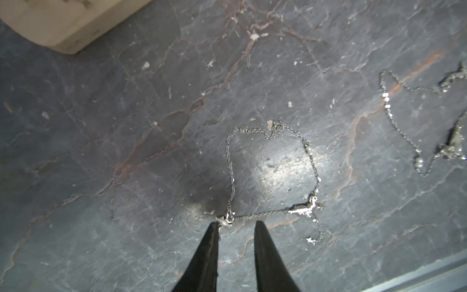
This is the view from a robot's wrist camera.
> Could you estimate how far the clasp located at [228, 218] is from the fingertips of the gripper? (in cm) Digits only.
2.8
